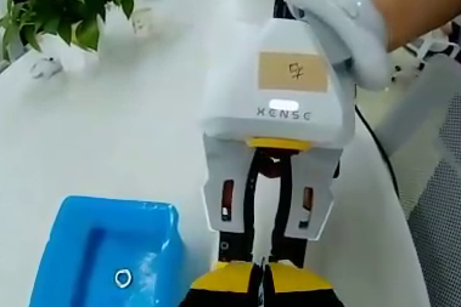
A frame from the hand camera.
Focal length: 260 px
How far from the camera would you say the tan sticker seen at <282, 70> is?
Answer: Somewhere near 91 millimetres.
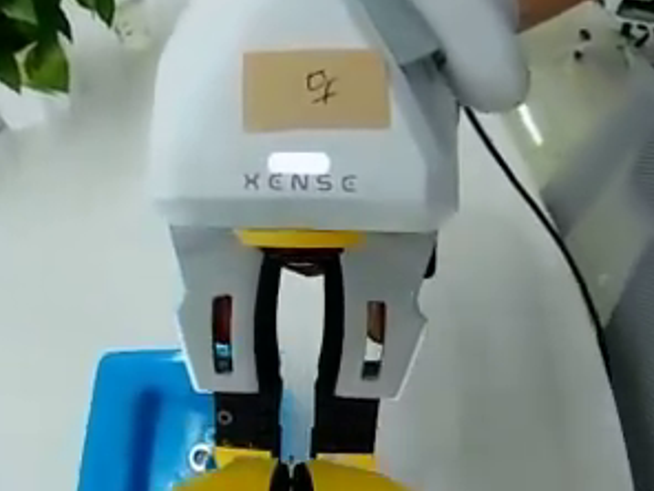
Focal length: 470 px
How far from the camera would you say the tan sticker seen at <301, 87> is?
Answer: Somewhere near 77 millimetres.
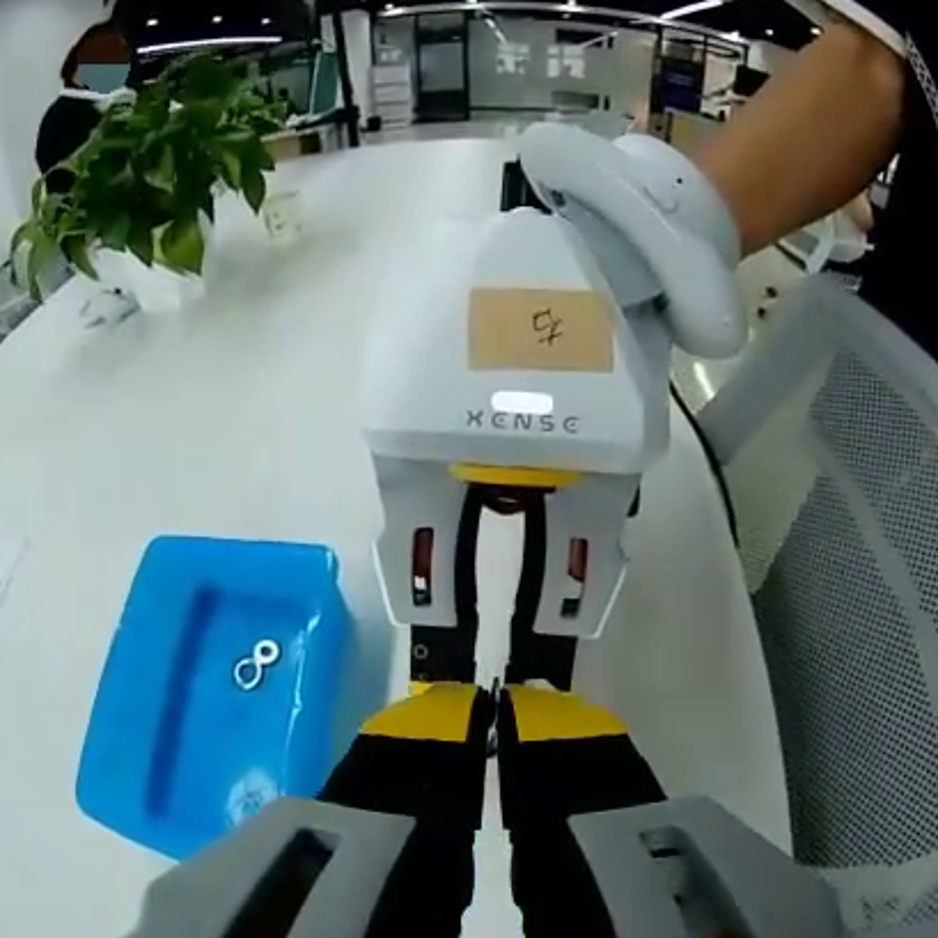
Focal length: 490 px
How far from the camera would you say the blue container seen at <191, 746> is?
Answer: Somewhere near 192 millimetres.
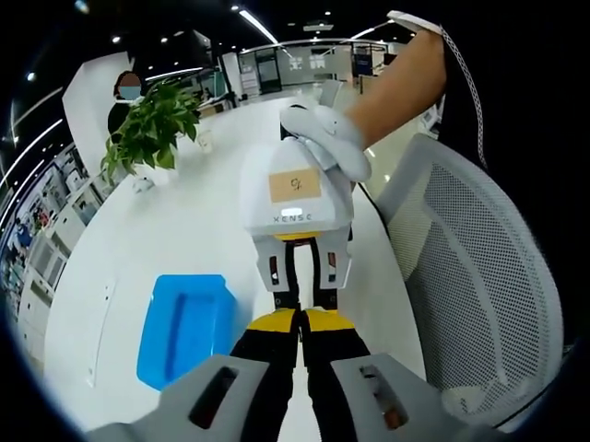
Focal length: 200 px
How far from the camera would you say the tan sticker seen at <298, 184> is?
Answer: Somewhere near 95 millimetres.
